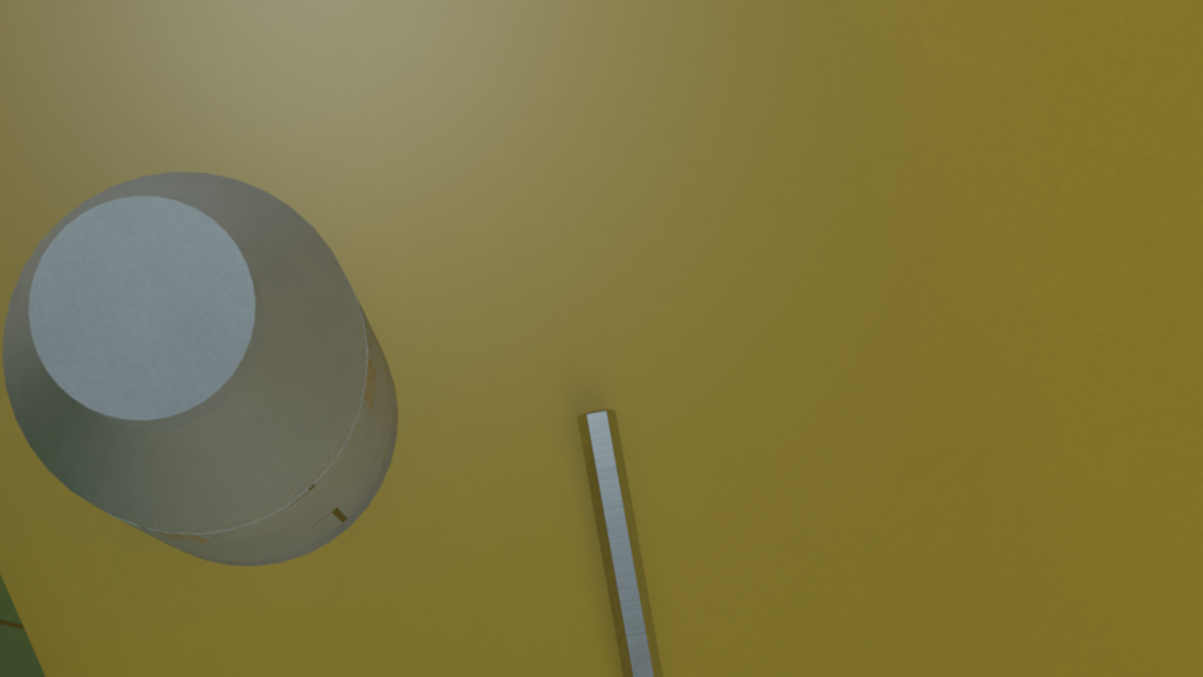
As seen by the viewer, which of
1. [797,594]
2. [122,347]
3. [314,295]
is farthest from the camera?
[797,594]

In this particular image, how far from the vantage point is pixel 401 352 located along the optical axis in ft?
1.98

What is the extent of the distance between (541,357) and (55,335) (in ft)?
0.54

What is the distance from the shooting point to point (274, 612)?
23.57 inches

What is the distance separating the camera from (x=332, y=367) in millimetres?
491

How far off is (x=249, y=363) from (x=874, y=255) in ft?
0.57

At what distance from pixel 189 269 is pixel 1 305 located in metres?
0.16

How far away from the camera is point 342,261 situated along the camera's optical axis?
0.61m

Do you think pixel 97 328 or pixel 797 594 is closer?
pixel 97 328

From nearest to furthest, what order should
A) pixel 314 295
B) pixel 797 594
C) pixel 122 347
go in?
pixel 122 347
pixel 314 295
pixel 797 594

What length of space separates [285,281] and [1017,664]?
0.18 m

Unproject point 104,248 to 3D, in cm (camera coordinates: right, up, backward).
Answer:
(-6.6, 1.2, -45.5)

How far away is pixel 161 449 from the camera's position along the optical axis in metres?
0.48

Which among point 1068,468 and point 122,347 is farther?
point 1068,468

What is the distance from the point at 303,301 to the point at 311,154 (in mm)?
127

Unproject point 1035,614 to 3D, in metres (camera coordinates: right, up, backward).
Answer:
(0.076, -0.048, -0.599)

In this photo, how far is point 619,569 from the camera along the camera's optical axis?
594 mm

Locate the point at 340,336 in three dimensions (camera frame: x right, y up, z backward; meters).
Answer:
(-0.038, 0.000, -0.494)

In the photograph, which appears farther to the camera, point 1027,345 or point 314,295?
point 1027,345

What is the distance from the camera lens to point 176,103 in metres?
0.61

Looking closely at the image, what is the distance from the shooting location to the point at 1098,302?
0.61 m

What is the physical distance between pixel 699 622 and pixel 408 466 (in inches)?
2.28

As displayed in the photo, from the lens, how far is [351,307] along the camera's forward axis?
49.9 cm
